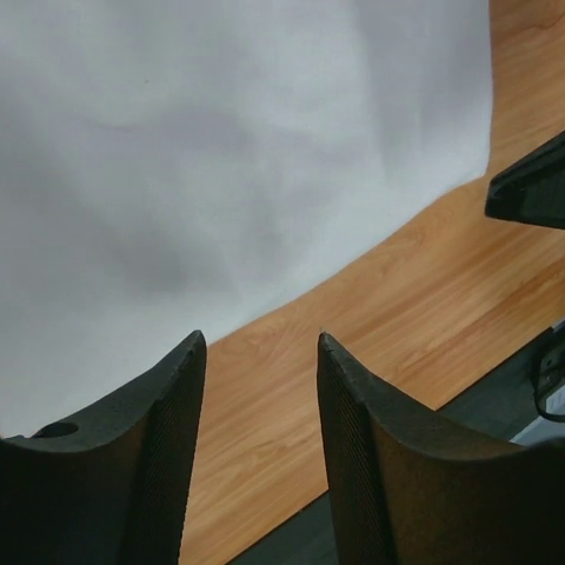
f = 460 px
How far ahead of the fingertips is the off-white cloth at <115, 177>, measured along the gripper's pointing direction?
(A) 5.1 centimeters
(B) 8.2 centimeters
A
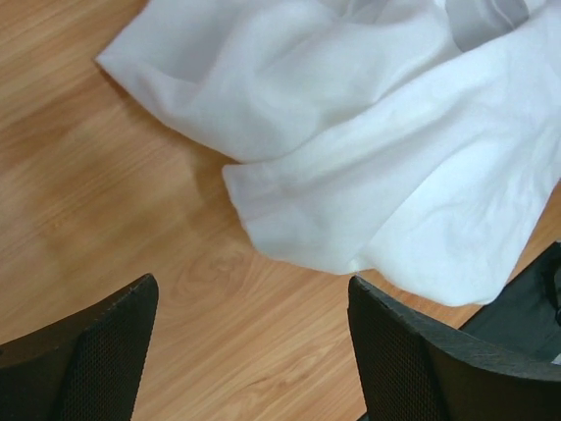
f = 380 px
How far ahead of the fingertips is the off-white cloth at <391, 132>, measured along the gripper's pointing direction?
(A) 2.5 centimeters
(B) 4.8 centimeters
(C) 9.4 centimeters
B
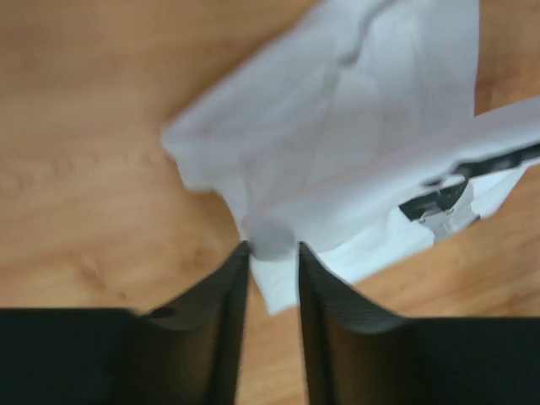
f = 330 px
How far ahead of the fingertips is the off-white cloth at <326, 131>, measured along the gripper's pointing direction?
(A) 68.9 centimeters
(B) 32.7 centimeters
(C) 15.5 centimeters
C
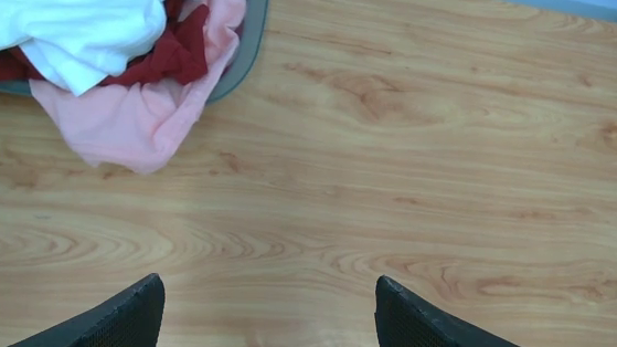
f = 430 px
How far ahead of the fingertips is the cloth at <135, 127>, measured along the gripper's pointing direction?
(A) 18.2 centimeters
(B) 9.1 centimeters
A
